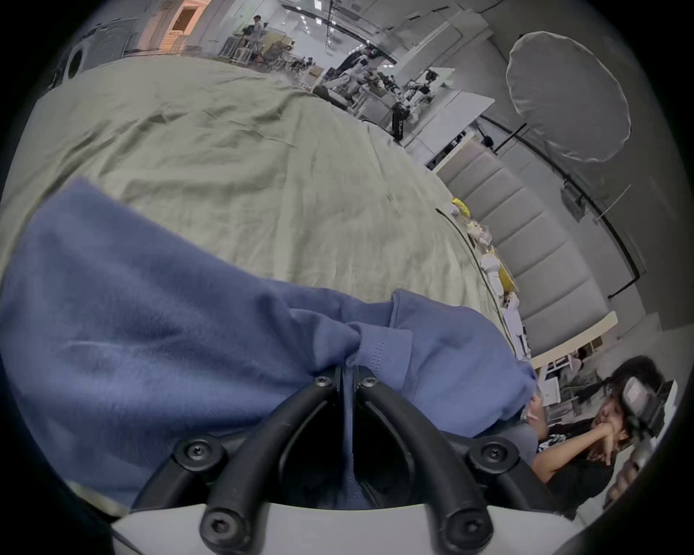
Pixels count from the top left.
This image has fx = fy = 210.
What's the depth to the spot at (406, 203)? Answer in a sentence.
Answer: I'd say 37.5 cm.
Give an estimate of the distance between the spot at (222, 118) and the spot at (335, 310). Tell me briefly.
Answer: Roughly 28.1 cm in a straight line.
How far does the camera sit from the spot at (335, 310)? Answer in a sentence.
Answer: That's 14.0 cm.
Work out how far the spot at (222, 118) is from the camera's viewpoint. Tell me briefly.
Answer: Estimated at 18.2 cm.
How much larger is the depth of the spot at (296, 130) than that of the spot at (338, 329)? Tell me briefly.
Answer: Approximately 15.9 cm.
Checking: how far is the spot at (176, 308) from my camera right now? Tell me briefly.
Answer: About 8.1 cm.
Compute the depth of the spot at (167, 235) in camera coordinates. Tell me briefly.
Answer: Around 8.8 cm.
